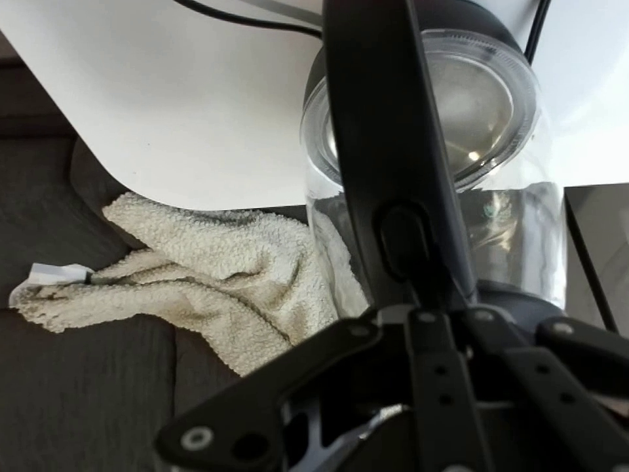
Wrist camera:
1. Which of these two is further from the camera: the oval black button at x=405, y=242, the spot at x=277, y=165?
spot at x=277, y=165
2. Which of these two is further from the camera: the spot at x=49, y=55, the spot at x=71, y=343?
spot at x=71, y=343
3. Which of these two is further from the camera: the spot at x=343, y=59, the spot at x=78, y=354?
spot at x=78, y=354
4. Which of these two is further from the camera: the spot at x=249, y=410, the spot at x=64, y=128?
spot at x=64, y=128
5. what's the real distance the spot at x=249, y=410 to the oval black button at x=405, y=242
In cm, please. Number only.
8.6
